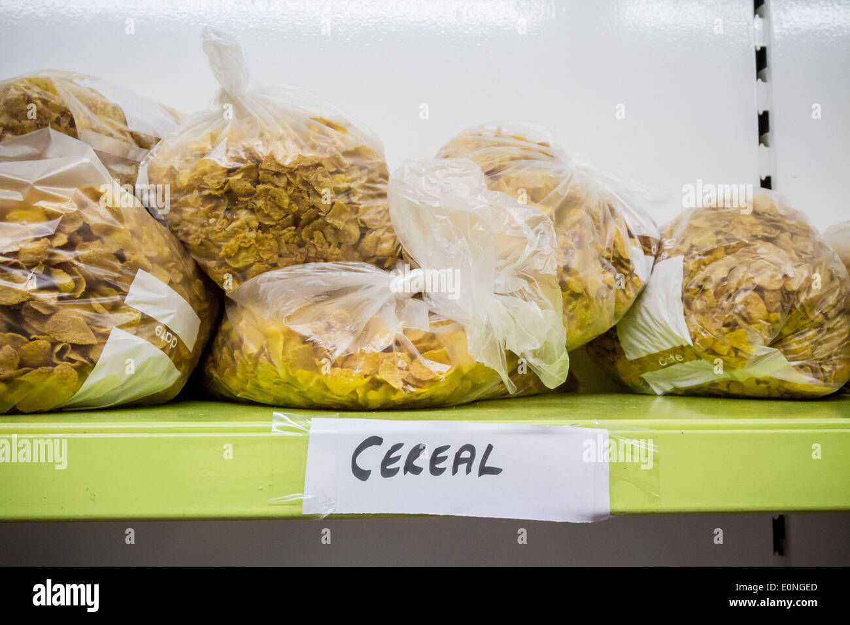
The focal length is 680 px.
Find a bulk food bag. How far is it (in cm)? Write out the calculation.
Position in the image: (407, 310)
Endpoints: (206, 373), (555, 263)
Apparent span = sqrt((555 - 206)^2 + (373 - 263)^2) = 366 px
Physical span ≈ 25.2 cm
Distance = focal length * physical span / apparent span = 680 * 25.2 / 366 = 46.8 cm
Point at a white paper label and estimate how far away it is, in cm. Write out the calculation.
Position in the image: (455, 471)
Endpoints: (306, 463), (608, 476)
Apparent span = sqrt((608 - 306)^2 + (476 - 463)^2) = 302 px
Physical span ≈ 17.6 cm
Distance = focal length * physical span / apparent span = 680 * 17.6 / 302 = 39.6 cm
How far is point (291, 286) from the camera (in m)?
0.481
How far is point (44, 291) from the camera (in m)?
0.429
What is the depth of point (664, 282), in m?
0.536
